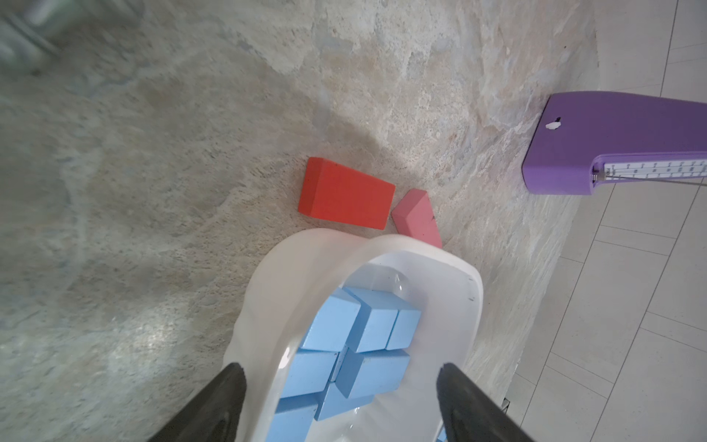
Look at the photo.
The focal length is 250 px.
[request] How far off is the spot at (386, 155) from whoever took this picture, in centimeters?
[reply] 16.7 centimeters.
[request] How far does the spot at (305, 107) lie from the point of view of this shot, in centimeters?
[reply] 12.4 centimeters.
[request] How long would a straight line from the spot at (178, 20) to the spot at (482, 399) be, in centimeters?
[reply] 15.4 centimeters.
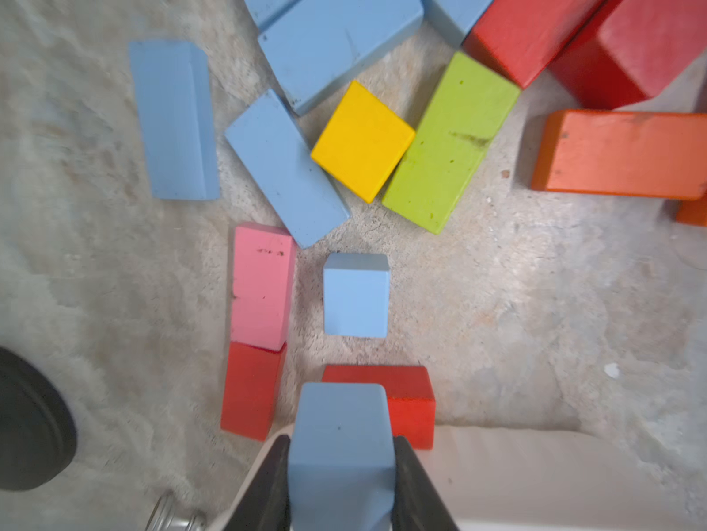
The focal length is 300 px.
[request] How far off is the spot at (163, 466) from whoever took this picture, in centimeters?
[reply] 19.8 centimeters.
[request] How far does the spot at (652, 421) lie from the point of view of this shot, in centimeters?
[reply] 16.5 centimeters.
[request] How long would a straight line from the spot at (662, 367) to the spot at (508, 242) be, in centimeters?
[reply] 10.7 centimeters.
